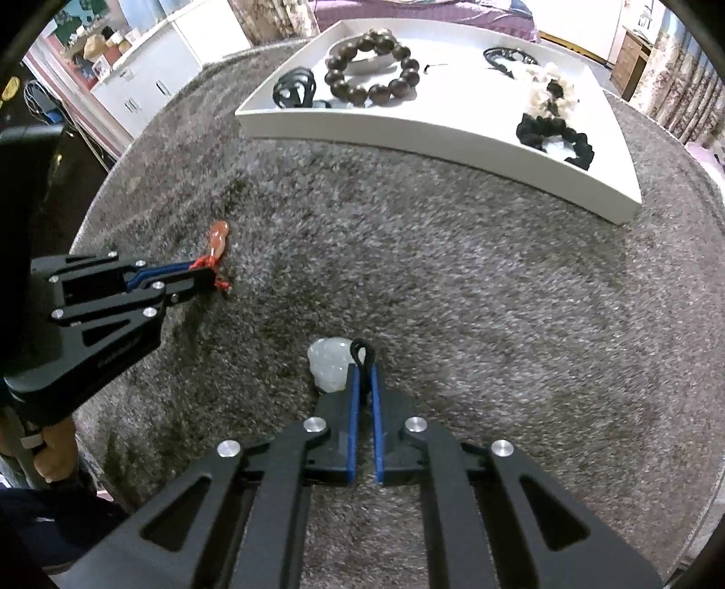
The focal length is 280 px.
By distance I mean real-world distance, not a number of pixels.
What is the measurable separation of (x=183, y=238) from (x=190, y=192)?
5.2 cm

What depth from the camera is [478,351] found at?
0.461 feet

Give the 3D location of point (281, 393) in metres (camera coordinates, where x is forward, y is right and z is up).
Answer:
(0.150, -0.047, -0.055)

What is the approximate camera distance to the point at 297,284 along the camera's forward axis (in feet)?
0.552

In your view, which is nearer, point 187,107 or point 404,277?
point 404,277

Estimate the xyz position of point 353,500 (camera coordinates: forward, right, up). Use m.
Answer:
(0.127, -0.005, -0.113)

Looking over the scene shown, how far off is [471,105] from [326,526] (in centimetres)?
33.5

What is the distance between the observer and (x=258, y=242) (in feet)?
0.599

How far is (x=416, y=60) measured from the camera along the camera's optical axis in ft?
0.624

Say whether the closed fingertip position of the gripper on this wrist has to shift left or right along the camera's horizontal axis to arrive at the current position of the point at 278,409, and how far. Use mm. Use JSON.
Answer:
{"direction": "left", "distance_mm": 50}

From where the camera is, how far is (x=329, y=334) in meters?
0.156

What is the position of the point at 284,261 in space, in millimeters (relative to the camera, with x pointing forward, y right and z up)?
(175, -51, 24)

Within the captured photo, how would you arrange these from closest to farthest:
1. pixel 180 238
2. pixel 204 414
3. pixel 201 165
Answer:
pixel 204 414 < pixel 180 238 < pixel 201 165

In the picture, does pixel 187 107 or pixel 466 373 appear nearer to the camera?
pixel 466 373

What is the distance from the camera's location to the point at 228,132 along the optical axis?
23.3 cm

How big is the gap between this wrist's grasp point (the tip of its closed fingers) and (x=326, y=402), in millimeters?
40

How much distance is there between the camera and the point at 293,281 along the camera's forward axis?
0.556 ft

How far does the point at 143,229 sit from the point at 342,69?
256mm

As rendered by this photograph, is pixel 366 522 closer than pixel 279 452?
No

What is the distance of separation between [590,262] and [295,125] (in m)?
0.243

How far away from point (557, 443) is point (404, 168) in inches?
8.10

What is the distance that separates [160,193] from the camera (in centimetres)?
22.6

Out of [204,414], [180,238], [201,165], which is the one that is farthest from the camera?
[201,165]

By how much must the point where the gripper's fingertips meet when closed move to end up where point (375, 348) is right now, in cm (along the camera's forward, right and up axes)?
(2.1, 0.6, 0.9)

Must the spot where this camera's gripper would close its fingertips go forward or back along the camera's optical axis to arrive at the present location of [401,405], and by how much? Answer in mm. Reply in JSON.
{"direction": "back", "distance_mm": 41}

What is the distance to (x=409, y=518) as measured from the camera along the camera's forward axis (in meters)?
0.118

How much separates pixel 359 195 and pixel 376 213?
19mm
